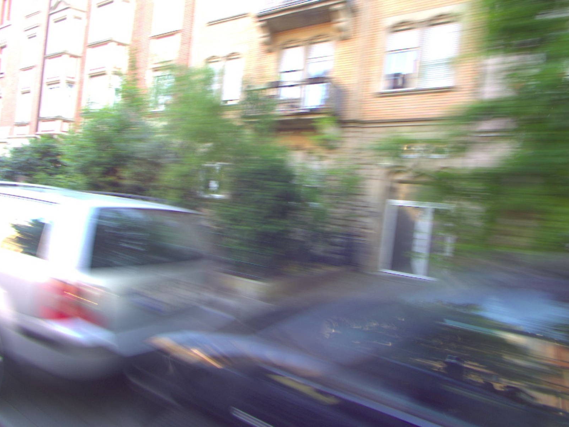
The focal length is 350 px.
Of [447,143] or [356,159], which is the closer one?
[447,143]

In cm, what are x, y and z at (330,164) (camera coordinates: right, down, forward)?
(152, -155, 1172)

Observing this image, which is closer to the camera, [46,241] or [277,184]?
[46,241]

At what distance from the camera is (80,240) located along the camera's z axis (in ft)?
7.41

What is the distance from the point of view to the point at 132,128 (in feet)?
27.8

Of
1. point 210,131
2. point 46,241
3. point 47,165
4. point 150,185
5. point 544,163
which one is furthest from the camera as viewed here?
point 47,165

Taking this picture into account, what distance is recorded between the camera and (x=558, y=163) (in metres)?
3.64

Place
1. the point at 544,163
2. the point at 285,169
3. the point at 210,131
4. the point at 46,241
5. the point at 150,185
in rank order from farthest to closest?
the point at 150,185 > the point at 285,169 > the point at 210,131 > the point at 544,163 > the point at 46,241

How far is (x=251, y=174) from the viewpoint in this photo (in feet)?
19.5

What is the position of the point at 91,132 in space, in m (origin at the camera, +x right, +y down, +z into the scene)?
(-4.55, -1.84, 8.14)

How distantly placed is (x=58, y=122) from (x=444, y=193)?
21.5 meters

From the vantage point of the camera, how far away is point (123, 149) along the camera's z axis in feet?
24.2

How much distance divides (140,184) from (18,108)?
2122cm

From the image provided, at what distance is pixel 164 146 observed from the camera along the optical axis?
24.1ft

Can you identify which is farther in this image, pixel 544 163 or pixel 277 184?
pixel 277 184

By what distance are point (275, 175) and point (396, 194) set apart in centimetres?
659

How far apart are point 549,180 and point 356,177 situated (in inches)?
297

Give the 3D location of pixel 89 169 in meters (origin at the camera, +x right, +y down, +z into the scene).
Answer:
(-4.56, -0.99, 8.07)

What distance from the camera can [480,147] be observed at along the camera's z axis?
4.10 metres

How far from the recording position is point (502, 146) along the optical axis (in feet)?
13.9

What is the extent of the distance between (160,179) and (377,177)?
21.3ft

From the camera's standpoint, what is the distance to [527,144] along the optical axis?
3.91m

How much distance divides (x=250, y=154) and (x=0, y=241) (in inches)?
160
